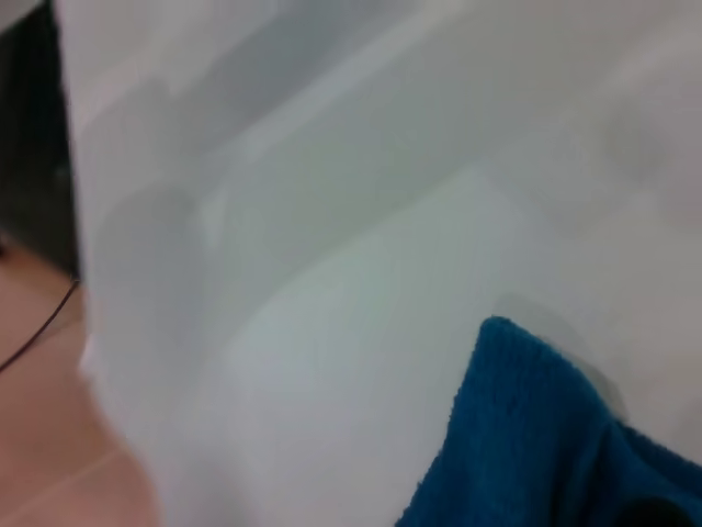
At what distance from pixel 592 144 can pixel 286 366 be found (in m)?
0.14

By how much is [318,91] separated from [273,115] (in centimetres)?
2.3

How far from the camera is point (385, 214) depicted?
0.845 ft

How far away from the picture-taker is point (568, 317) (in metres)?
0.22

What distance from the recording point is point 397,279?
0.25 meters

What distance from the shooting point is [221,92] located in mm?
308

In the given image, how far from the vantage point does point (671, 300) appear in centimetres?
20.7

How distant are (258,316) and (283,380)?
29mm

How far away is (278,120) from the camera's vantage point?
295 millimetres

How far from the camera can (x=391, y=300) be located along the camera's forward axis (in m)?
0.24

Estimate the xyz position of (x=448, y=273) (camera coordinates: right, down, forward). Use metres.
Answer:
(0.032, 0.003, 0.239)

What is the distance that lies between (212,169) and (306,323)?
0.09m

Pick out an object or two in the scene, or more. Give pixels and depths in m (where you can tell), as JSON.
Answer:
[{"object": "rag", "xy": [527, 440]}, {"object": "white bench", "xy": [362, 331], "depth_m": 0.244}]

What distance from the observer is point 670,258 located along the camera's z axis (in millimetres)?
211

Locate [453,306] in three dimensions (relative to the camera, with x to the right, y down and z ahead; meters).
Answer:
(0.033, 0.015, 0.233)
